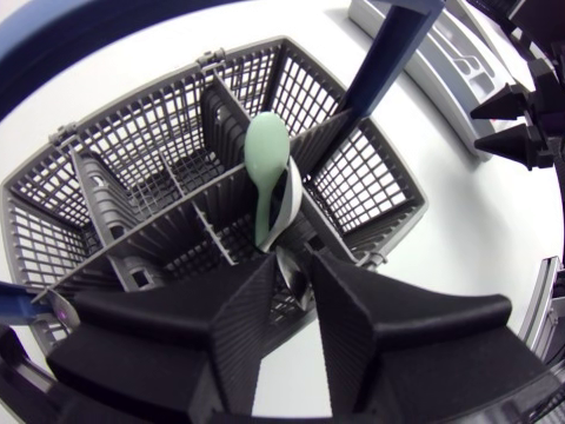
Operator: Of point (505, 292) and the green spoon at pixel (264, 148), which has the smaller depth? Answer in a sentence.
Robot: Looking at point (505, 292) and the green spoon at pixel (264, 148), the camera sits closer to the green spoon at pixel (264, 148).
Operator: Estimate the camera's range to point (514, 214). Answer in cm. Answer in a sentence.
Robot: The estimated depth of point (514, 214) from the camera is 32.5 cm.
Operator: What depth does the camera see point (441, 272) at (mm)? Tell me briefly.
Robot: The camera is separated from point (441, 272) by 264 mm.
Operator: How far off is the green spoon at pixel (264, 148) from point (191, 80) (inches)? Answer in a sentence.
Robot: Point (191, 80) and the green spoon at pixel (264, 148) sit about 2.8 in from each other.
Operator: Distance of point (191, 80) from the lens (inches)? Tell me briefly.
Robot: Along the camera's viewing axis, point (191, 80) is 5.5 in out.
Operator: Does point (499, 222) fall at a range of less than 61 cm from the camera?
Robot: Yes.
